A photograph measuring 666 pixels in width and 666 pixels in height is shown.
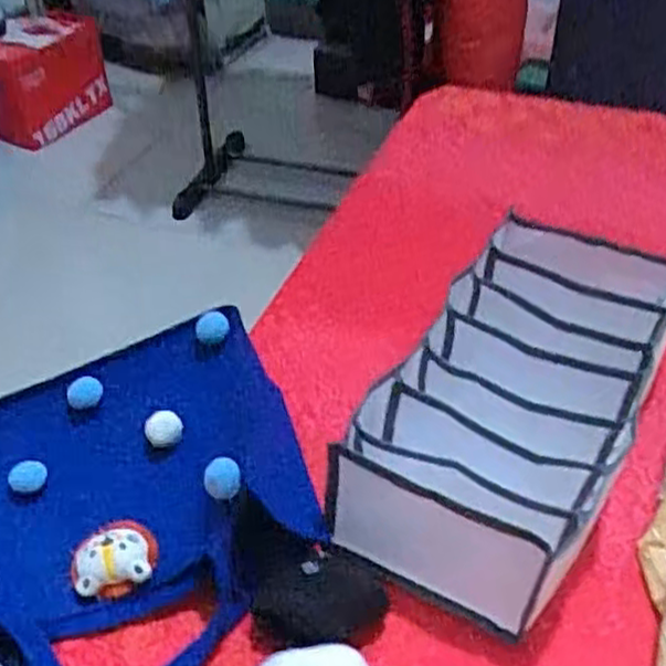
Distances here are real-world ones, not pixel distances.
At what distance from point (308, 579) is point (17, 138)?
6.034 feet

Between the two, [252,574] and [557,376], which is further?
[557,376]

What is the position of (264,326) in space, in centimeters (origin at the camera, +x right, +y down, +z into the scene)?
(-6.7, -0.6, 81.6)

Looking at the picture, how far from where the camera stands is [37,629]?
56.3 cm

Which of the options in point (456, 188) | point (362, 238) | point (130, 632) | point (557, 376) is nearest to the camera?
point (130, 632)

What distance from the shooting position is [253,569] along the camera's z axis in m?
0.590

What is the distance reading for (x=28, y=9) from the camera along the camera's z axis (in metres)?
2.143

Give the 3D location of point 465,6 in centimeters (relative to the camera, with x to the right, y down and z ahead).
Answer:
(20.7, -50.8, 129.8)

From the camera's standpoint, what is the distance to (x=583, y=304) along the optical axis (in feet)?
2.391

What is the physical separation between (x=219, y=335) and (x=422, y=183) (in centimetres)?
57.4

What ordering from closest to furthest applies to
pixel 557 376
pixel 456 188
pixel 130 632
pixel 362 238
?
pixel 130 632
pixel 557 376
pixel 362 238
pixel 456 188

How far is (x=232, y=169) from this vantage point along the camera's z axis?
70.60 inches

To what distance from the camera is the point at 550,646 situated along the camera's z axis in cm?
58.5

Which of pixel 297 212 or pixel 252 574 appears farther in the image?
pixel 297 212

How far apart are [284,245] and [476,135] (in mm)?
741

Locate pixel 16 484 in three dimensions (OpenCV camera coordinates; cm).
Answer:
(-24.7, 11.8, 64.6)

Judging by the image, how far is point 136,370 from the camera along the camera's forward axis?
2.237 feet

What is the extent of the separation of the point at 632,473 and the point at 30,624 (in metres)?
0.490

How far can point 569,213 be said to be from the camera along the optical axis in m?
1.172

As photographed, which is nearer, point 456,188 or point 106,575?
point 106,575

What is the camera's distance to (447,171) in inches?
46.53

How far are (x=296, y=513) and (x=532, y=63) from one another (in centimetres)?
175.5

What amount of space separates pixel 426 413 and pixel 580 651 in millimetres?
206
